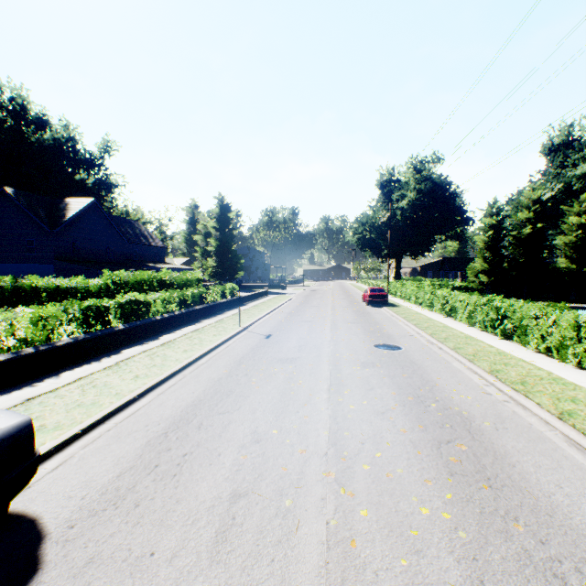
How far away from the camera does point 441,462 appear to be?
15.1ft

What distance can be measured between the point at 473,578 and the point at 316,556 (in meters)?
1.53

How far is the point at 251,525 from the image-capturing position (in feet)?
11.2

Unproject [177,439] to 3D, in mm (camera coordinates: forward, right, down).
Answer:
(5141, -2032, 2578)

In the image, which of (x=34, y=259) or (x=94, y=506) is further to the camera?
(x=34, y=259)

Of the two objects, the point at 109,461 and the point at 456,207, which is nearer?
the point at 109,461

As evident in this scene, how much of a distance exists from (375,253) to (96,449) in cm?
5573

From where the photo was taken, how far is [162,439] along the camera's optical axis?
5168 millimetres

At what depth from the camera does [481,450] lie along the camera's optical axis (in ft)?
16.2

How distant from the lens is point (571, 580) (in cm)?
285

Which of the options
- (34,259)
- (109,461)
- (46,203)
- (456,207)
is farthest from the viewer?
(456,207)

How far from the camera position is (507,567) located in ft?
9.73

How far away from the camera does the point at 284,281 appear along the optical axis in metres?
66.2

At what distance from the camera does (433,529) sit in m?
3.39

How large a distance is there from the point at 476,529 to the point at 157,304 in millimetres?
15819

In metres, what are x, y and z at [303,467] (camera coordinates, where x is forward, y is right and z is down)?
(4.44, 0.16, 2.64)

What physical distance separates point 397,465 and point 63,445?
17.9ft

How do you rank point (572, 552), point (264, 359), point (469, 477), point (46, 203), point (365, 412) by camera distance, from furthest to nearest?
point (46, 203)
point (264, 359)
point (365, 412)
point (469, 477)
point (572, 552)

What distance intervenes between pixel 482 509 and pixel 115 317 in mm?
12563

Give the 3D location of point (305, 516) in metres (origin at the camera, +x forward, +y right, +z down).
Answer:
(3.54, 0.15, 2.71)

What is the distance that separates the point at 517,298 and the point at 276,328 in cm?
3717

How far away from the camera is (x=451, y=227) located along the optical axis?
5944cm

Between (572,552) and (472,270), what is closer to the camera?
(572,552)
